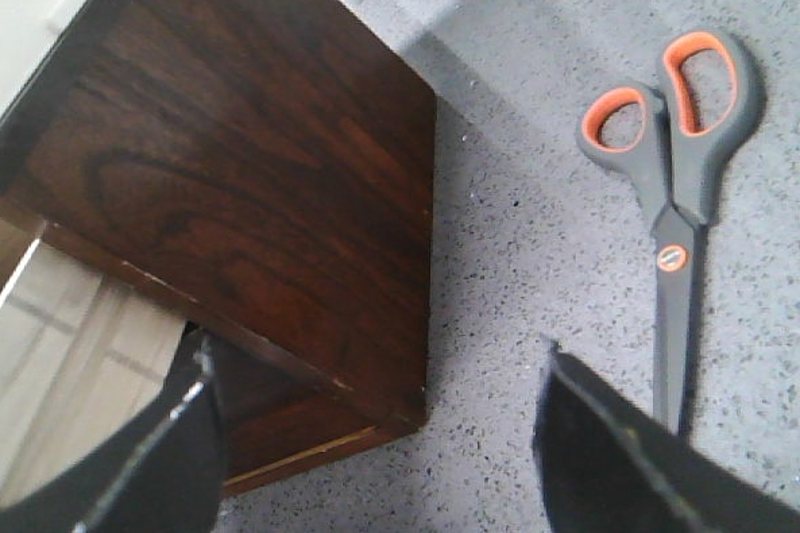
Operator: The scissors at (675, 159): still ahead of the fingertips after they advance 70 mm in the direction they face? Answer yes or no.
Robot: yes
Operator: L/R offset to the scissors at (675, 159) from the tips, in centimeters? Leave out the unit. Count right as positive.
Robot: +12.1
